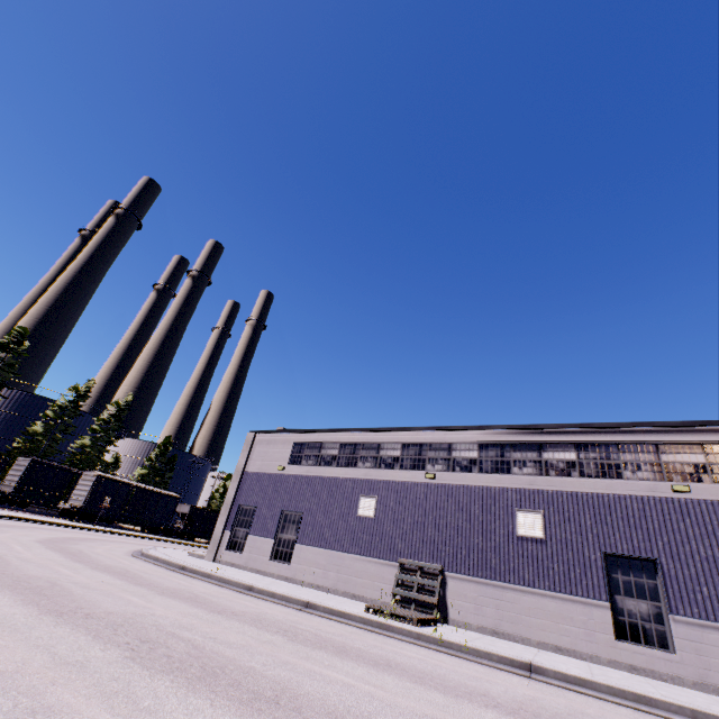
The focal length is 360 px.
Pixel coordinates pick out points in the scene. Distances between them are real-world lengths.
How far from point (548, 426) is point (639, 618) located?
670 centimetres

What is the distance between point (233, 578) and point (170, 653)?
10.3m

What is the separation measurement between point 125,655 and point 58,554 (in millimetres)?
11911

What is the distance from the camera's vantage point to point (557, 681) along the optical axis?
28.3 feet

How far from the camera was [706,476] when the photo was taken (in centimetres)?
1230

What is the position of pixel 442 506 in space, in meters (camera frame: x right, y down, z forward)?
(3.67, 6.52, 15.98)

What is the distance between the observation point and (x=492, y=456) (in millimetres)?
16141

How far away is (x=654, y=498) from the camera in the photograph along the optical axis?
41.3 ft

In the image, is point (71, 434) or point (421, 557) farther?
point (71, 434)

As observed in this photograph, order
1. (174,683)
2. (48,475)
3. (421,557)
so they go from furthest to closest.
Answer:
(48,475), (421,557), (174,683)

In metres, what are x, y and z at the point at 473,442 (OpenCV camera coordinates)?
(5.33, 3.86, 16.81)

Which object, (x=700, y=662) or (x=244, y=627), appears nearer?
(x=244, y=627)

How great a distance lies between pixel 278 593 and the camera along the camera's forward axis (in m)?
12.8

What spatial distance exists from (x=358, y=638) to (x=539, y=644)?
7152 mm

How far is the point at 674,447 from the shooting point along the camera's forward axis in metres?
13.1

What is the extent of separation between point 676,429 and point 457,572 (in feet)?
32.3

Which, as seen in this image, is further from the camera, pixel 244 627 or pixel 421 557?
pixel 421 557

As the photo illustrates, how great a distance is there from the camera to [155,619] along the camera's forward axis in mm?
7098

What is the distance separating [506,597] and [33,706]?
14.1 m

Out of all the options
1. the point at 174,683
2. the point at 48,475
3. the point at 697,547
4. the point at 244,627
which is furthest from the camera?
the point at 48,475

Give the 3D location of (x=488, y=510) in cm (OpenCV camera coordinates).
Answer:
(536, 629, 1498)

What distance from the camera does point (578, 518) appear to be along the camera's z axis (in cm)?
1335

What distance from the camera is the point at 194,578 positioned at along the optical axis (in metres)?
14.5
